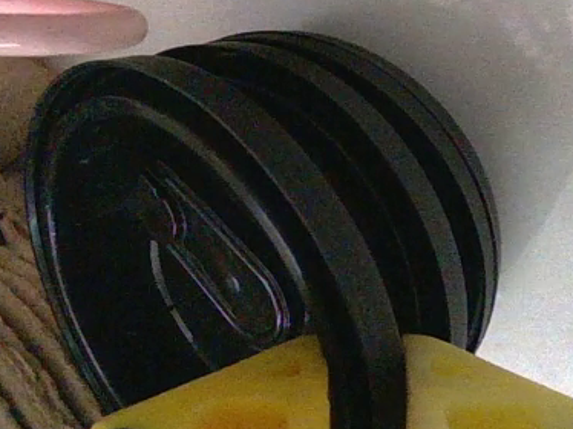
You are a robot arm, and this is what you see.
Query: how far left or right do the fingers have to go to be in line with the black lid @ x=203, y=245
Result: 3.3 cm left
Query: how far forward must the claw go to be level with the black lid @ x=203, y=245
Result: About 2.9 cm
